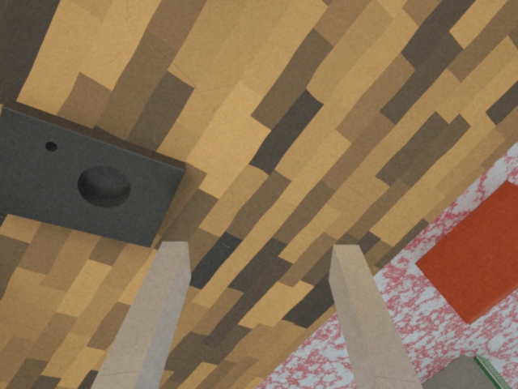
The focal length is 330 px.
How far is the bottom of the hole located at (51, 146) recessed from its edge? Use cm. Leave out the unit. 0.6
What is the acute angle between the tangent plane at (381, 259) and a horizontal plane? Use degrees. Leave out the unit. 0
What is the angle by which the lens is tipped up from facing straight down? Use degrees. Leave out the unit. 34
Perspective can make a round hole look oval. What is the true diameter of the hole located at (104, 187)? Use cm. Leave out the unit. 2.3
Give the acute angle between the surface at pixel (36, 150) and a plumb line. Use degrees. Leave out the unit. 90
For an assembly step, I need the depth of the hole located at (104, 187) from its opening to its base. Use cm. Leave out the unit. 0.8
